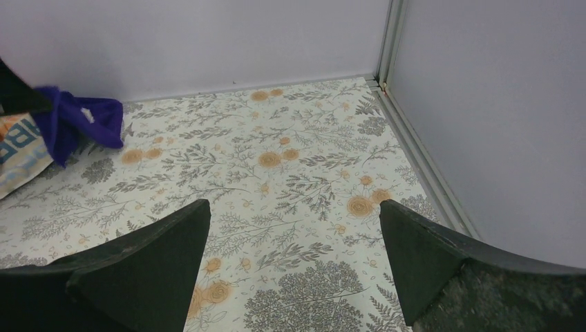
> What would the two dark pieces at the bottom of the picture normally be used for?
They look like gripper fingers, which are used for grasping and holding objects.
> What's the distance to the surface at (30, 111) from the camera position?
38.5 cm
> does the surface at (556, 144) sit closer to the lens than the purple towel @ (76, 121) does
yes
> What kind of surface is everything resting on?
A pale surface with a floral pattern
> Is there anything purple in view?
Yes, a purple cloth-like item on the left
